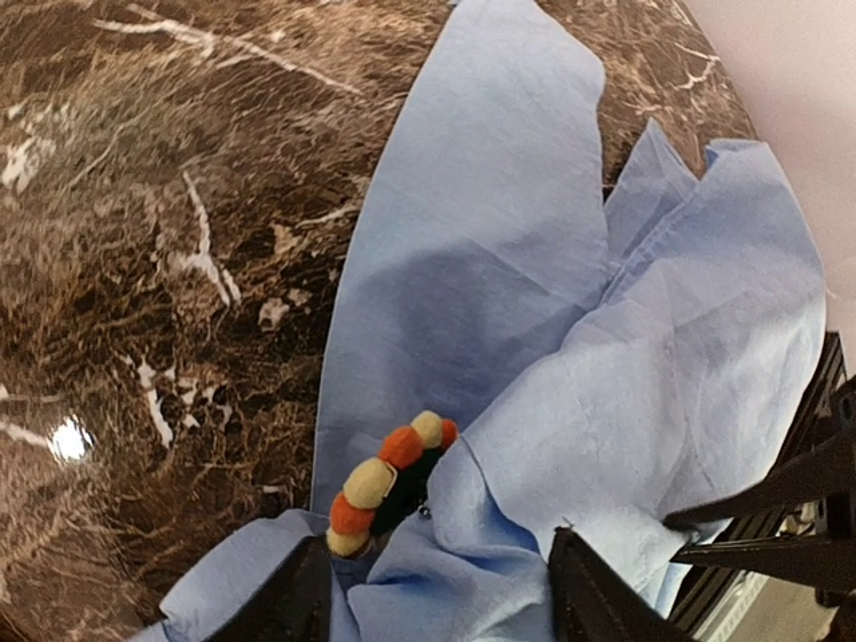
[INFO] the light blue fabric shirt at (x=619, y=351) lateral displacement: 72 mm to the right
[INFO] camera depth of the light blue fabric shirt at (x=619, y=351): 163 mm
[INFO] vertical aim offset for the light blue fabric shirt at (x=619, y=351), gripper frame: 9 mm up
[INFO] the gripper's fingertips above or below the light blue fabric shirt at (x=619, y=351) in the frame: below
